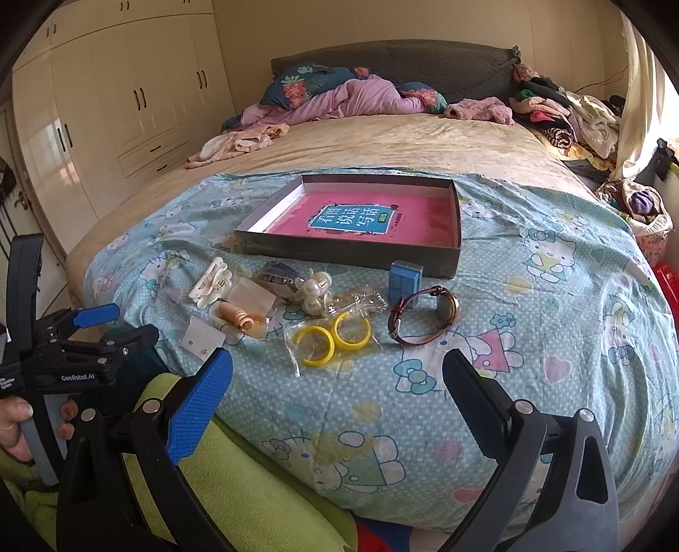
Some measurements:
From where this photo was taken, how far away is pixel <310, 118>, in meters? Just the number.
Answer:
1.418
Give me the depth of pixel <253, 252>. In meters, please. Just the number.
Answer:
0.367
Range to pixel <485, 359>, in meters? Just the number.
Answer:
0.205
